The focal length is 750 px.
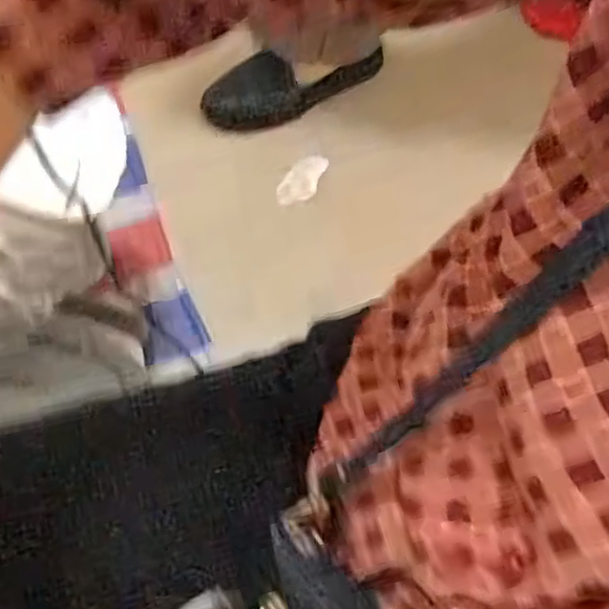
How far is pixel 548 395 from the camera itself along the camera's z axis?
0.26 m

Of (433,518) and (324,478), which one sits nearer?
(433,518)

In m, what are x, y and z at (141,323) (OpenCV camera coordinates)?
(-0.172, 0.021, 0.781)

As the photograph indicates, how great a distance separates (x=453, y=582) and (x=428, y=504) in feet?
0.10

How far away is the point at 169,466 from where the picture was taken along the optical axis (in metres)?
0.41

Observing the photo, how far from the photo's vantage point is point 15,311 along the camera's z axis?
599mm

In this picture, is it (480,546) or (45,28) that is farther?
(480,546)

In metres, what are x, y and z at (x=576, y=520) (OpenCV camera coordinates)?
(0.087, 0.069, 0.253)

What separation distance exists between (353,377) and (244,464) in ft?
0.28

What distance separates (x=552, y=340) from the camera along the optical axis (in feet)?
0.86

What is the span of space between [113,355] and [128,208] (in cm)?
21.1

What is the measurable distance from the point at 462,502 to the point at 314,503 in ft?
0.26

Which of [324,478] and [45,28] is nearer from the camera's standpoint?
[45,28]

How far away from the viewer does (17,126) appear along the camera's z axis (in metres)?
0.22

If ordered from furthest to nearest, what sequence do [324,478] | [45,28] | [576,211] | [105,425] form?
[105,425] > [324,478] > [576,211] > [45,28]

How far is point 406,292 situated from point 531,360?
0.15 meters

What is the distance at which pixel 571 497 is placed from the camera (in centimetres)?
25.5

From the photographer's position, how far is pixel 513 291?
273 mm

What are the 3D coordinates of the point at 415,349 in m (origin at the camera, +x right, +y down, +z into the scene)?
(0.050, 0.020, 0.352)

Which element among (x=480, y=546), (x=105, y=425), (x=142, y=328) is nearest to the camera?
(x=480, y=546)

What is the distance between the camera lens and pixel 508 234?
0.26m

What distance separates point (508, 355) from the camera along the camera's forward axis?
0.895 ft
